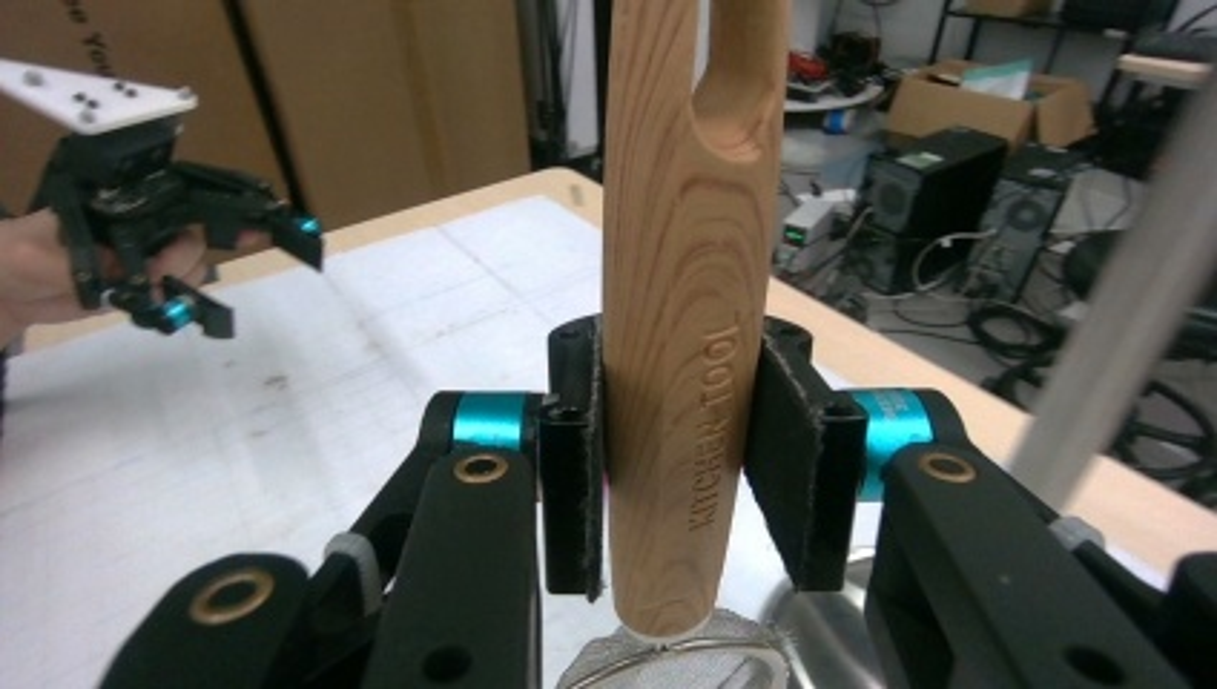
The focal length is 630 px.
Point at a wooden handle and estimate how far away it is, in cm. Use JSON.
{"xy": [696, 136], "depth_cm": 7.3}
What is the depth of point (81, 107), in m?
0.315
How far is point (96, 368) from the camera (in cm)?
49.5
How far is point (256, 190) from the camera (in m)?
0.387
